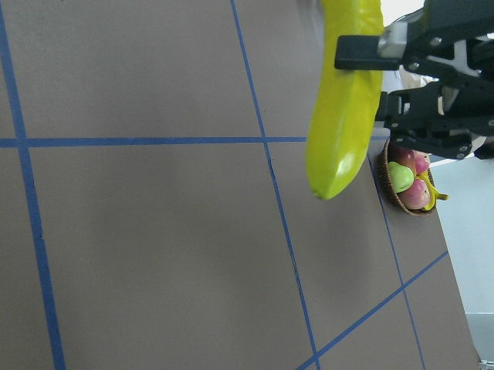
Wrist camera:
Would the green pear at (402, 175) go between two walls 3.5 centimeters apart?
no
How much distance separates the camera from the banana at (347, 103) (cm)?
25.7 centimeters
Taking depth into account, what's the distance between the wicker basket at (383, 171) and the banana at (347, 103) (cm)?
74.5 centimeters
